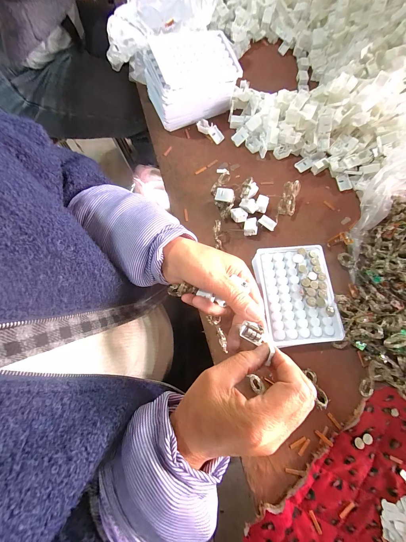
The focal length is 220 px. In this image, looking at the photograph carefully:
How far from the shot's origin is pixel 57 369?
20.2cm

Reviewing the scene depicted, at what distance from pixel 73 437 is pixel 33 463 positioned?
28 millimetres

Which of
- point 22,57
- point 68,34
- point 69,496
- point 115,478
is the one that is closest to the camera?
point 69,496

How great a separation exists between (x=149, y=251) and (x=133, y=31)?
1.307ft

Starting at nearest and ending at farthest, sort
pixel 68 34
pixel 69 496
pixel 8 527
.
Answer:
pixel 8 527 < pixel 69 496 < pixel 68 34

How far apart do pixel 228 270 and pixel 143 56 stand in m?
0.405

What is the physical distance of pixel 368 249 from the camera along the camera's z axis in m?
0.334

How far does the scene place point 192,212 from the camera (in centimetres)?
36.9

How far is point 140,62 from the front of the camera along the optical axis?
389 mm

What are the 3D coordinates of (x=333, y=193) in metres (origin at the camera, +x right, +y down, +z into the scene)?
(0.225, -0.133, 0.379)

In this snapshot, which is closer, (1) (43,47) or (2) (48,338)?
(2) (48,338)

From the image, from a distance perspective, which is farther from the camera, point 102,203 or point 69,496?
point 102,203

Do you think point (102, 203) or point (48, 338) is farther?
point (102, 203)

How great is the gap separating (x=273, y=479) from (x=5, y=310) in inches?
13.33

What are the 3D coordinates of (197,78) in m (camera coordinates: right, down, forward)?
(-0.009, -0.308, 0.354)

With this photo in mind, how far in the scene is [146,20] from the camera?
0.407 metres

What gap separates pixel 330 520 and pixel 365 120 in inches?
21.84

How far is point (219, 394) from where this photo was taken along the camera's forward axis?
0.623 ft

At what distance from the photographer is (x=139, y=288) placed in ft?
0.973

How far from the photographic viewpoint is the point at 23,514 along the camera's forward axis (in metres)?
0.134

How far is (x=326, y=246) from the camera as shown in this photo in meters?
0.348

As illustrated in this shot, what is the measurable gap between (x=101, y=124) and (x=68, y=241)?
0.668 m

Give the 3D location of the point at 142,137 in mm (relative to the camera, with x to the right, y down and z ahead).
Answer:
(-207, -462, 760)
